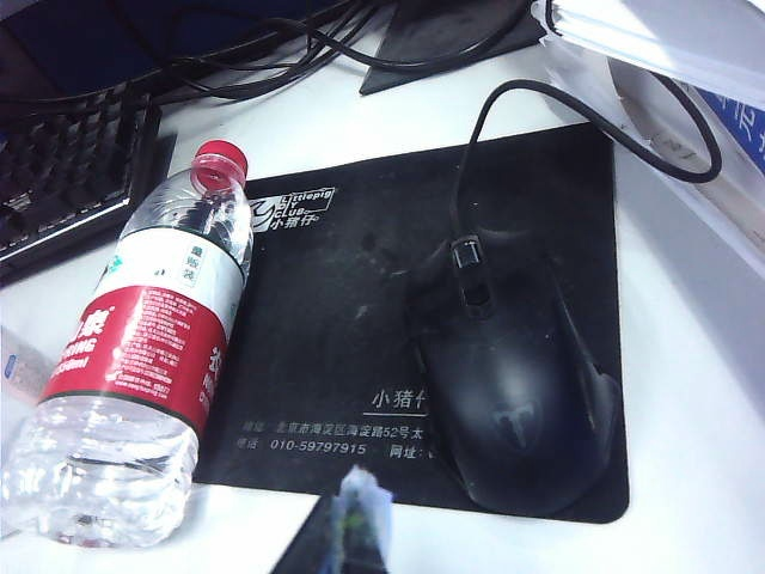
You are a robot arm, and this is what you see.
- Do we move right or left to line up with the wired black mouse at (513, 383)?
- Easy: right.
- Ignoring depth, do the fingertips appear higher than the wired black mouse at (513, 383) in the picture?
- No.
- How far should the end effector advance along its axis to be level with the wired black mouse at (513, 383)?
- Looks like 2.7 in.
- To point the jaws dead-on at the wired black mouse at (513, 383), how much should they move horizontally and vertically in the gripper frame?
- It's 1.8 in right and 1.3 in down in the gripper's frame.
